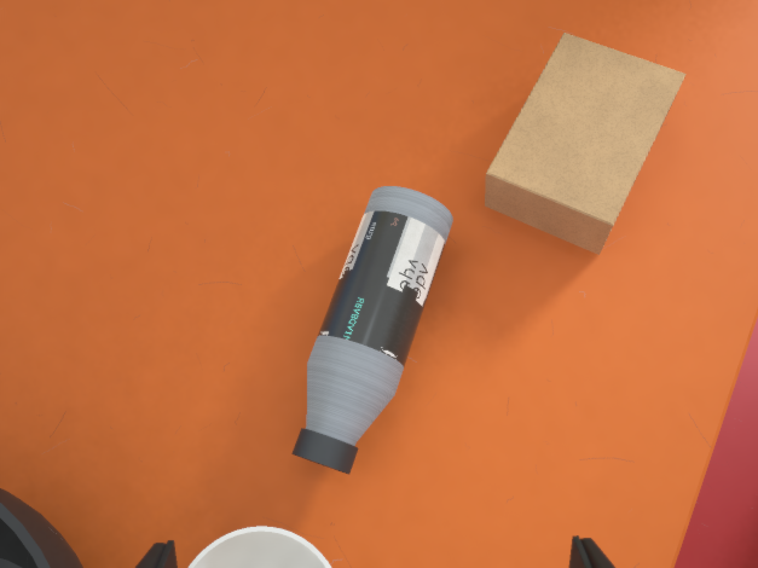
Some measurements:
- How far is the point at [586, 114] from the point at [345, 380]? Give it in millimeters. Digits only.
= 190
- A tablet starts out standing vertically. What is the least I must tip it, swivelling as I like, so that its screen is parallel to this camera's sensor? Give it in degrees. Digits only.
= 69
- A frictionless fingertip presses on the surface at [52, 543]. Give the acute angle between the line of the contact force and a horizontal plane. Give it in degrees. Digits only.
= 5
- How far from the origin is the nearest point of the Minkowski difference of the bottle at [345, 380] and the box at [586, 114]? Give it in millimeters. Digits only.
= 26
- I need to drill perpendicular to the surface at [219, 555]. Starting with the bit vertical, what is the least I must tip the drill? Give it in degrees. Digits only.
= 69
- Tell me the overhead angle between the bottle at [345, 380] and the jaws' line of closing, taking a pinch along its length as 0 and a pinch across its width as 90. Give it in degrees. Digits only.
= 71
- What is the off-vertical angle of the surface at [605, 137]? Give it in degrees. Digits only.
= 90
